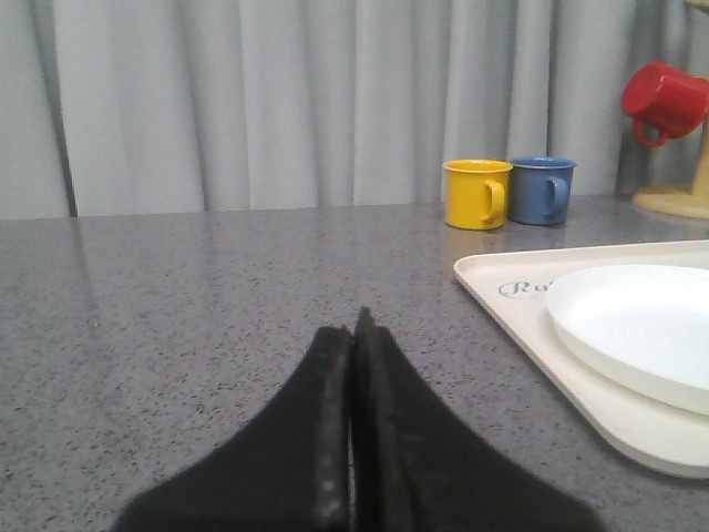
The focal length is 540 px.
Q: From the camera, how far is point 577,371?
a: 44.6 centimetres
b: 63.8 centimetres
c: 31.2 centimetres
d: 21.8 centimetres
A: c
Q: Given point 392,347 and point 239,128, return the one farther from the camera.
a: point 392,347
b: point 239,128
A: b
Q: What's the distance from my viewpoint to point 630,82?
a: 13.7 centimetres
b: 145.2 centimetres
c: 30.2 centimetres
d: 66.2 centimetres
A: d
